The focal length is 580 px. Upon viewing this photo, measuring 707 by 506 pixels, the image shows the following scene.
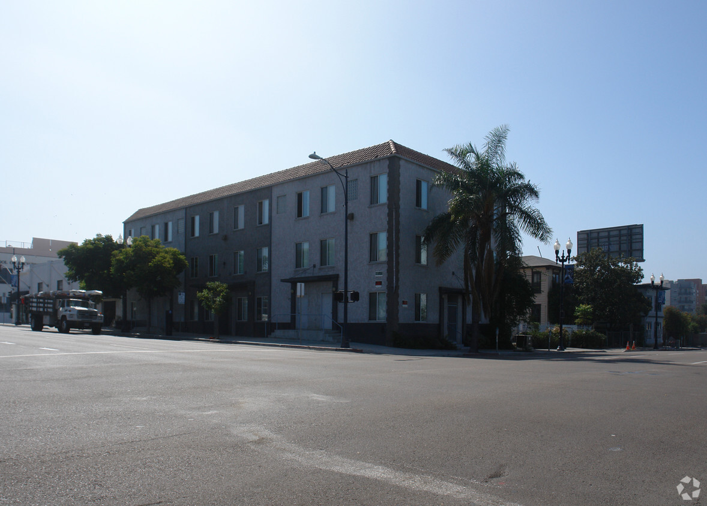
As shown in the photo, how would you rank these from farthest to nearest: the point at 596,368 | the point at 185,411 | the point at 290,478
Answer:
the point at 596,368 > the point at 185,411 > the point at 290,478

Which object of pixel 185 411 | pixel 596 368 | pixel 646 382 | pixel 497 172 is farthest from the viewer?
pixel 497 172

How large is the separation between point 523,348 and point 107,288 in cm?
3049

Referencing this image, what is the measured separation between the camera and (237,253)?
4012cm

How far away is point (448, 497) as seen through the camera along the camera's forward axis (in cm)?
473

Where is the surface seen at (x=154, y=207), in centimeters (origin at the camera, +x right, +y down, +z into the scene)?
(-1729, -399, 5066)

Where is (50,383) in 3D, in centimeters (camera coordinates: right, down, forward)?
(-565, 243, 1086)

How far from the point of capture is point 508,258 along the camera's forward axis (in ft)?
91.2

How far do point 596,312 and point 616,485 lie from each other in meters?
52.8

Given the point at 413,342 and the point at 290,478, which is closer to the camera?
the point at 290,478

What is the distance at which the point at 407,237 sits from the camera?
30.4m

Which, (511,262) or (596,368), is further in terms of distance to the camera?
(511,262)

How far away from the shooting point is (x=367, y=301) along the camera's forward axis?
30.7 metres

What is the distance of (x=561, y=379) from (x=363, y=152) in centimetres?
2138

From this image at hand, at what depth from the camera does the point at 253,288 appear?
38.1 meters

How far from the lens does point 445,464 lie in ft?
18.6

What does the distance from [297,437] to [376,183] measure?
82.0ft

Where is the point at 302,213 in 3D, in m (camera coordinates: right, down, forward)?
(-3.11, -2.39, 35.38)

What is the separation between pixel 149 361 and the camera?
50.6 feet

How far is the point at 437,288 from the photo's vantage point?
3225cm

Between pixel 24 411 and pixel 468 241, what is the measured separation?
75.8ft

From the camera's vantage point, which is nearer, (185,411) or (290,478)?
(290,478)

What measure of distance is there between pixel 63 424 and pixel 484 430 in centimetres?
516
